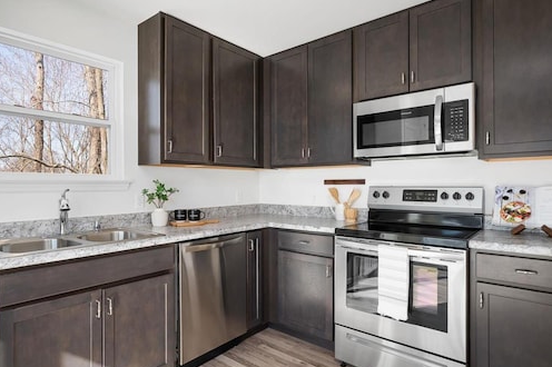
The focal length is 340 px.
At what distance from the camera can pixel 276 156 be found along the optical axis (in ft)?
10.9

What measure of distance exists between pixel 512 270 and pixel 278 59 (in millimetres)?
2473

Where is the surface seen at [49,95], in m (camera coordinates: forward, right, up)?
(2.23, -1.54, 0.60)

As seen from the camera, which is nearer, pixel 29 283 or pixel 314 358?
pixel 29 283

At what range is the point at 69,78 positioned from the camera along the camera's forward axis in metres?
2.34

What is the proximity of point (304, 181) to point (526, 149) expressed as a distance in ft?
5.92

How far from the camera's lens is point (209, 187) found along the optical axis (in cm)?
325

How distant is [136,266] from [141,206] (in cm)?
80

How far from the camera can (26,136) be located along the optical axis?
2.10m

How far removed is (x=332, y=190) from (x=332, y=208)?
169mm

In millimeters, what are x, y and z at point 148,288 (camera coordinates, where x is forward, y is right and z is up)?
(2014, -777, -640)

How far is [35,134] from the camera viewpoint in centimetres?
215

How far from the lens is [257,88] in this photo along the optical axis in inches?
132

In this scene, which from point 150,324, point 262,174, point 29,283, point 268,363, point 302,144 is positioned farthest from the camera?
point 262,174

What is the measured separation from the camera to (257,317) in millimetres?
2888

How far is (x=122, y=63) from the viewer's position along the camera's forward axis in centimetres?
257

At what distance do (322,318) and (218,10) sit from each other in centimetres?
243

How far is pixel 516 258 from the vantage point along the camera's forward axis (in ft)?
6.40

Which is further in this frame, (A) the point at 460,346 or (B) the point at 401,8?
(B) the point at 401,8

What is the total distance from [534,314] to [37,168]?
3.03 metres

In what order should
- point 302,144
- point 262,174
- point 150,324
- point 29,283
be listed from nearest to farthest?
point 29,283
point 150,324
point 302,144
point 262,174

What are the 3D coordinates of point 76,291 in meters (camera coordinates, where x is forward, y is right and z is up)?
(1.67, -1.03, -0.56)

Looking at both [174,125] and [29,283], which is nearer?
[29,283]
